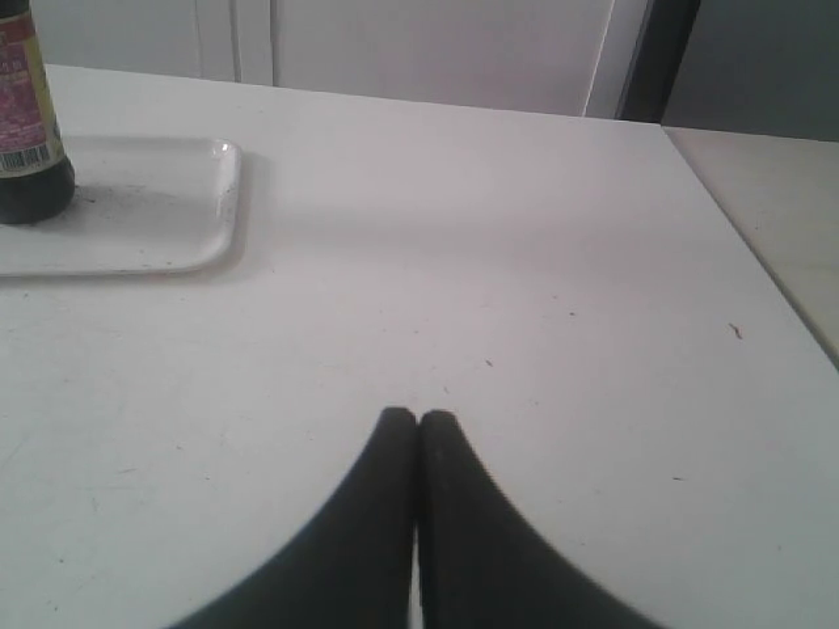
In which lateral direction, left or right, does the bottle at (36, 169) sit relative to the gripper? Answer: It's left for the bottle at (36, 169).
Given the gripper's current pointing direction, how far ahead of the fingertips is the bottle at (36, 169)? Answer: Around 316 mm forward.
